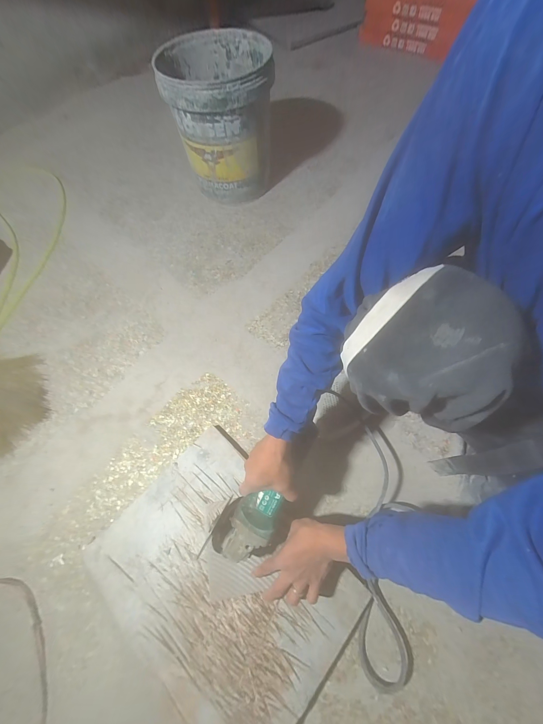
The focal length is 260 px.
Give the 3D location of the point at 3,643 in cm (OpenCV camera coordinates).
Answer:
(-46.6, 48.9, 45.8)

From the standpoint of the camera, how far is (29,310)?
760 millimetres

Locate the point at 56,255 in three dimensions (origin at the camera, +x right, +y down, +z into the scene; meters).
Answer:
(-0.693, -0.343, 0.847)

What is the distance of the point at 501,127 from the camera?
149mm

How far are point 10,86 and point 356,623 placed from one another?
2.004 meters

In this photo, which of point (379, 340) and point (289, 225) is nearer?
point (379, 340)

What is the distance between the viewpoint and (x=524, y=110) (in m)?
0.139

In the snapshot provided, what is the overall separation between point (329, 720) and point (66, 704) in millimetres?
422

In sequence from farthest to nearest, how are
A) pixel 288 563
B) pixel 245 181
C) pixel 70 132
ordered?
pixel 70 132, pixel 245 181, pixel 288 563

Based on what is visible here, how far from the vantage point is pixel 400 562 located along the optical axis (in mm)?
303

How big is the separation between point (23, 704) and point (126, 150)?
1486 mm

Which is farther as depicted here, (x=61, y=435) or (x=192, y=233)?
(x=192, y=233)

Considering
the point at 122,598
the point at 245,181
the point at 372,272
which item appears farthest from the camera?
the point at 245,181

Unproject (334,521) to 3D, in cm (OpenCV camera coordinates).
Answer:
(12.4, 31.3, 51.7)

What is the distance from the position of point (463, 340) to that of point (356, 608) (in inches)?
19.44

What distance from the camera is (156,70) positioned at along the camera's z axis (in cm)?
62.7

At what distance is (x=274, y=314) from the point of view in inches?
28.57

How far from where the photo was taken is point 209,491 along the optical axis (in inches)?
20.74

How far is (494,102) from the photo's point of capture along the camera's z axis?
5.76 inches

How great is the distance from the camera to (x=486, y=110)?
0.494 feet

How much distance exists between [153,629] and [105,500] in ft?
0.801

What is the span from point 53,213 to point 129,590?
3.718 ft

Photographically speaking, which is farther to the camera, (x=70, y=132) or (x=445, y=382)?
(x=70, y=132)
